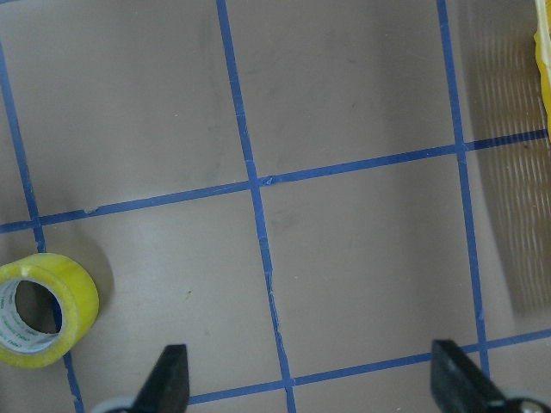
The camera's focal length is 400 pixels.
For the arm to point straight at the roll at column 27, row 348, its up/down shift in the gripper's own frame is 122mm down.
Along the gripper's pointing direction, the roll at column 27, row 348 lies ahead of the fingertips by 251mm.
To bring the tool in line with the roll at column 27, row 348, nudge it left.
